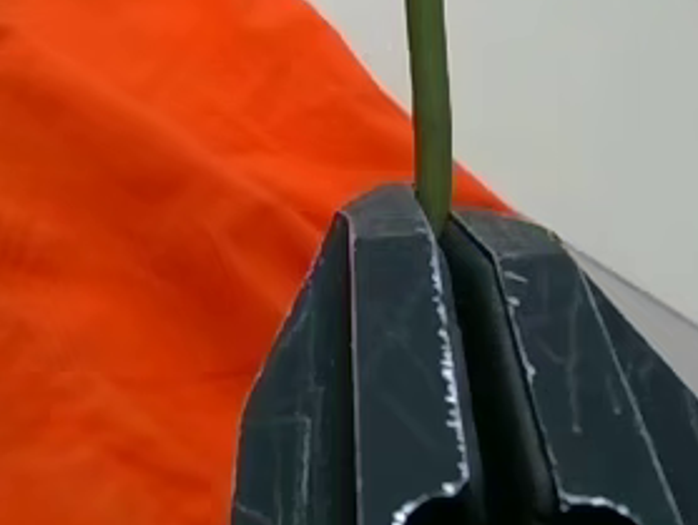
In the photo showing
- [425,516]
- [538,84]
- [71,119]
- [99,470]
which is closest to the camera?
[425,516]

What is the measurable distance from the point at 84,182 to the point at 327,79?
0.112 meters

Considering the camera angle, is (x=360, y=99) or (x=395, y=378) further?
(x=360, y=99)

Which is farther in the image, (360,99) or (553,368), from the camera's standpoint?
(360,99)

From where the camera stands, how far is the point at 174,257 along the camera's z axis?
0.842 ft

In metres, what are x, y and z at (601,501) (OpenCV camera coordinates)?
(0.015, 0.014, 0.059)

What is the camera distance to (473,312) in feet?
0.245

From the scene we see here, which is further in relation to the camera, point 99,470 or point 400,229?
point 99,470

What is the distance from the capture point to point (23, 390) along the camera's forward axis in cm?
21.3

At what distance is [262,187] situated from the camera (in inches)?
10.96

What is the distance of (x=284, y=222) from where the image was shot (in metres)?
0.268

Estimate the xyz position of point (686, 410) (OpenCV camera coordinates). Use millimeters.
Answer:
(22, 10, 66)

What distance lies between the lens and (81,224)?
255 mm

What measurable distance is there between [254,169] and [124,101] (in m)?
0.043

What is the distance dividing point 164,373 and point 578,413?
180mm

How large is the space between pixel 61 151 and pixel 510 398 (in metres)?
0.225

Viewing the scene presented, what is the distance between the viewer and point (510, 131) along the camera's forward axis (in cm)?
40.4

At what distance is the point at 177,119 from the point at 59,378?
10.5cm

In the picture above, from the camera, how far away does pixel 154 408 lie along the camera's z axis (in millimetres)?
225

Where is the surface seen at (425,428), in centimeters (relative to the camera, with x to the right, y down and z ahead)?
(0.5, 1.0, 6.2)

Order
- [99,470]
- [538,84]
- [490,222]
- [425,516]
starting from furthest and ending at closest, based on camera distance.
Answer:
[538,84] → [99,470] → [490,222] → [425,516]

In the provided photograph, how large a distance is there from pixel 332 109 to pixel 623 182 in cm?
14.2

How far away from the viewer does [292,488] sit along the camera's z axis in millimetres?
62
